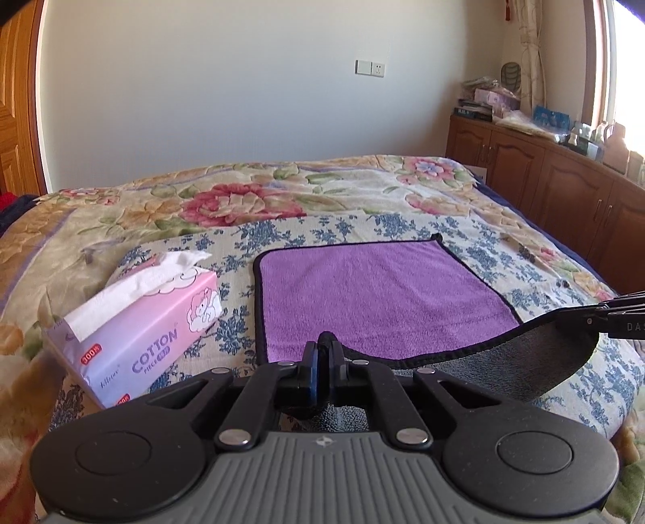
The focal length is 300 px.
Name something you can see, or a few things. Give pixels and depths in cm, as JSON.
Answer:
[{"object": "tissue box", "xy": [149, 327], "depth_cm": 19.5}, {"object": "purple towel", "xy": [375, 294], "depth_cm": 32.7}]

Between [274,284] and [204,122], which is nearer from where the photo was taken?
[274,284]

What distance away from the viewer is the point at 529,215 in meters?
1.17

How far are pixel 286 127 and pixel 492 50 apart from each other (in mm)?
1519

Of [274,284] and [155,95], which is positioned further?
[155,95]

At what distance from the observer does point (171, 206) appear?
60.1 cm

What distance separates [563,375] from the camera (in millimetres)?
175

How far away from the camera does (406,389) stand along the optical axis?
90 millimetres

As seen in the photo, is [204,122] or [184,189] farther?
[204,122]

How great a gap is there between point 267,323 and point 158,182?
0.68 meters

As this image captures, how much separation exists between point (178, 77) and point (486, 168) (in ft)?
5.55

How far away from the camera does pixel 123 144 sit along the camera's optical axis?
3.969ft

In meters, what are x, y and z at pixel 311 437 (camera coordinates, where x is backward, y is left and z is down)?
(-0.060, 0.003, 0.035)

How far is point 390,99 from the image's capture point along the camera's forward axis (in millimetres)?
1458

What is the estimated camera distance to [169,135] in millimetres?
1275

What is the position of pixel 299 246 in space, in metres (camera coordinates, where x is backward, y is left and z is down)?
(-0.417, 0.036, -0.045)

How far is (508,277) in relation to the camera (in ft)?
1.26

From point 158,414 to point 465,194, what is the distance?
87.6cm
